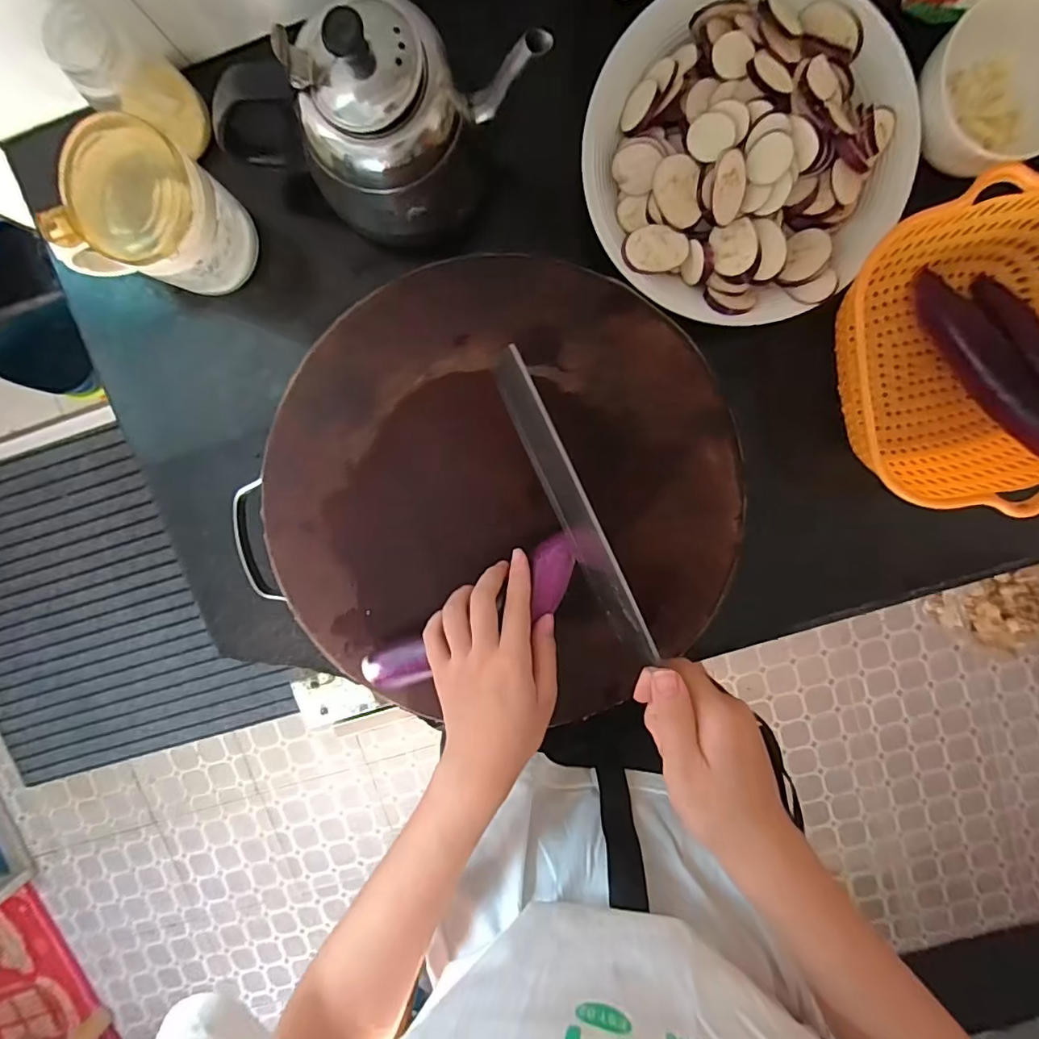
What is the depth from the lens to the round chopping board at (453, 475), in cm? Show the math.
Opposite edges: (262, 487), (743, 487)
Real size across the line of sight ≈ 37.3 cm
Apparent size = 743 - 262 = 481 px
Focal length ≈ 510 px
Depth = focal length · real size / apparent size = 510 · 37.3 / 481 = 39.5 cm
